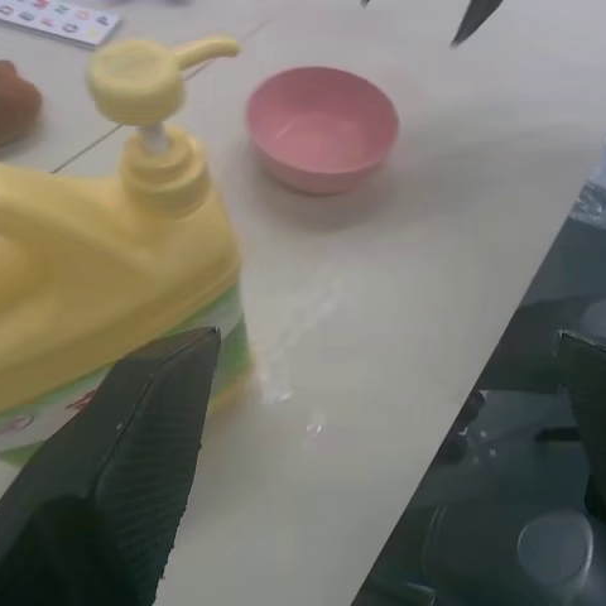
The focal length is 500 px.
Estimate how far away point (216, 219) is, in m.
0.177
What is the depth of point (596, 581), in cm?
33.2
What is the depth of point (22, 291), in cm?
15.3
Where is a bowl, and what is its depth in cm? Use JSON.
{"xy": [322, 125], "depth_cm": 46.0}
